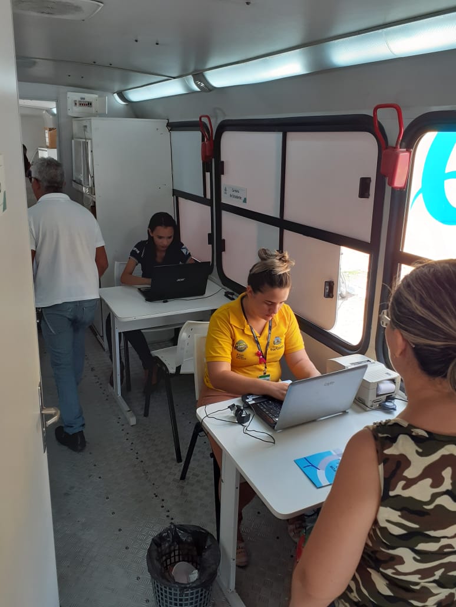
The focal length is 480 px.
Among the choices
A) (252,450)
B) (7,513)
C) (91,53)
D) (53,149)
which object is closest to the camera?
(7,513)

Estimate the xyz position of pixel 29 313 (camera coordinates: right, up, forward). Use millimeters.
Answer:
(-642, -32, 1548)

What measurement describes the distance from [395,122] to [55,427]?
2988 millimetres

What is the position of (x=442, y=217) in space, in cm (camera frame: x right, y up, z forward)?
(99, 40, 221)

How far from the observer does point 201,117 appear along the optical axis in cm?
401

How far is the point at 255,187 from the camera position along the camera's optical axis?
3.61 meters

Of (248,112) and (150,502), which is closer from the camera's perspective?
(150,502)

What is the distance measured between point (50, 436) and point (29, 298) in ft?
7.15

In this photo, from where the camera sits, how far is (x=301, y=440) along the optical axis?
2.04m

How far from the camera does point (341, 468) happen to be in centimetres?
104

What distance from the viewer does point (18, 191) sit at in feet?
4.72

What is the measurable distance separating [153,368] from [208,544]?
1908 millimetres

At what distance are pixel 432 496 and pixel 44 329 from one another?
2.72 m

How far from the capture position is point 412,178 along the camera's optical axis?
7.54ft

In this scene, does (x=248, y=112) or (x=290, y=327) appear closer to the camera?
(x=290, y=327)

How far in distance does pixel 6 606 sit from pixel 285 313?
1.90m

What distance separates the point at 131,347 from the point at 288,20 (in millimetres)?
3624

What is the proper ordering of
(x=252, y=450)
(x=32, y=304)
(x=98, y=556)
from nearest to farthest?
(x=32, y=304), (x=252, y=450), (x=98, y=556)

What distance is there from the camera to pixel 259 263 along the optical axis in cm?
246

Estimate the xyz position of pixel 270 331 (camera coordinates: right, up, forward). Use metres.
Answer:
(0.23, -0.15, 2.58)

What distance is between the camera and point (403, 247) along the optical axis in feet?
7.85

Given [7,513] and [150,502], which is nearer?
[7,513]

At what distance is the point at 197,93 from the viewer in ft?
12.9
